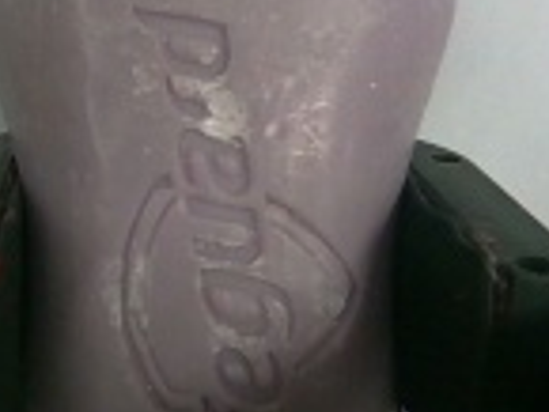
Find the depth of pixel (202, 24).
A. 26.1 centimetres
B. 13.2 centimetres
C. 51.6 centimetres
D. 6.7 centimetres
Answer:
D
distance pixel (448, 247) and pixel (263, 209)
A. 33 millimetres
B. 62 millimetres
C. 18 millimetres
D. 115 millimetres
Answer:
C
